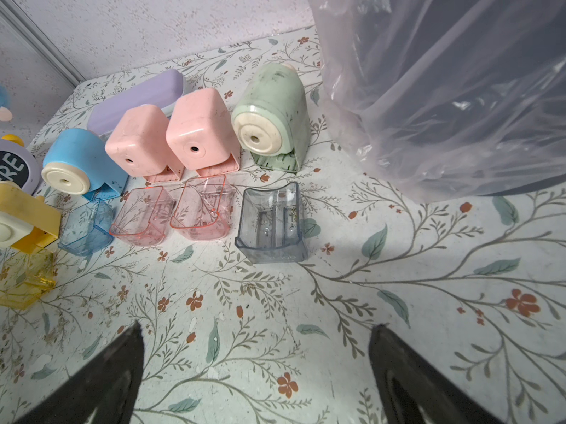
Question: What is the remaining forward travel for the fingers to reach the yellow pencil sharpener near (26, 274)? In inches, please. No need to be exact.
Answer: 7 in

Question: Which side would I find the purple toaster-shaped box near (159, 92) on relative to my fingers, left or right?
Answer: Left

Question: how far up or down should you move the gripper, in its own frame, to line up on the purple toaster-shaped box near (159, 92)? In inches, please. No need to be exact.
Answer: 3 in up

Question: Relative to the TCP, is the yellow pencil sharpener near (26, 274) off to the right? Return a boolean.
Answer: False

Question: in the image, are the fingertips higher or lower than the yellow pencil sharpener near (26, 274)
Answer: Lower

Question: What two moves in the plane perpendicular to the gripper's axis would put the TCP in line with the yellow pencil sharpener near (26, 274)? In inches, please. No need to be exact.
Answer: 13 in left and 5 in down

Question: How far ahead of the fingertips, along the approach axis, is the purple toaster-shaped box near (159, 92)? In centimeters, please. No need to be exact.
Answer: 34 cm

